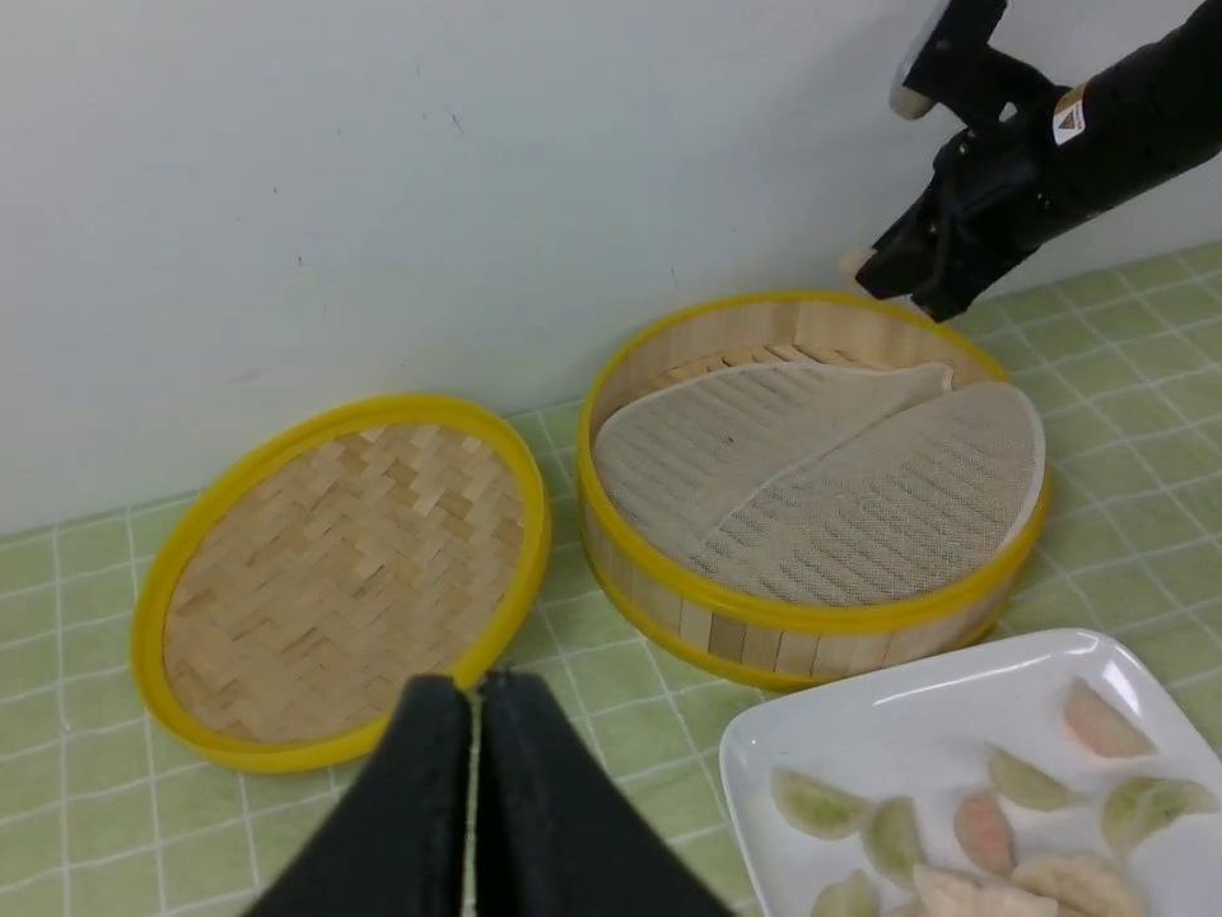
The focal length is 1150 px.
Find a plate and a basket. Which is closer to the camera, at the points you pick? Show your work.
Plate: pixel (887, 734), depth ≈ 58.6 cm
Basket: pixel (350, 564), depth ≈ 68.9 cm
Comparison: 58.6 < 68.9
Closer to the camera: plate
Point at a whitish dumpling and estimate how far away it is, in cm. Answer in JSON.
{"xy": [1097, 721], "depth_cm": 57.7}
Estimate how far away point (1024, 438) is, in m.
0.63
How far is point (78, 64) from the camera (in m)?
0.55
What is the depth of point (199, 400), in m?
0.72
